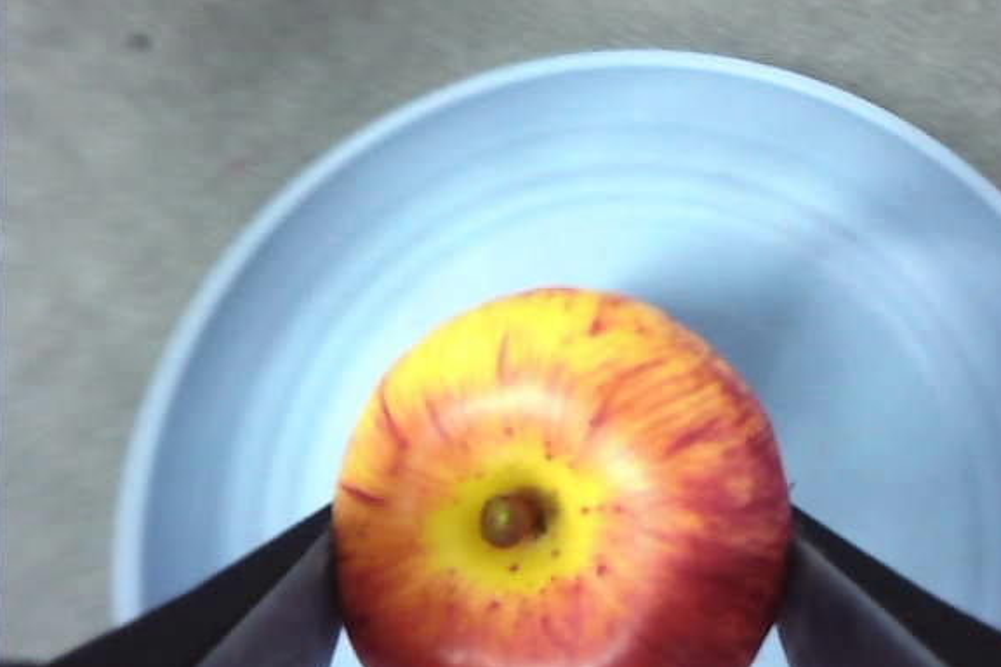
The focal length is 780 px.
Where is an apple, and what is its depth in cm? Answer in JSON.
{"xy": [563, 506], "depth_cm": 10.3}
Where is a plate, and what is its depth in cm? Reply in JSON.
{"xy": [920, 346], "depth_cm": 17.4}
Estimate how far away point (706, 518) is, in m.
0.100
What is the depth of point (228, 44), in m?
0.197
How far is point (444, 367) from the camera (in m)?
0.109
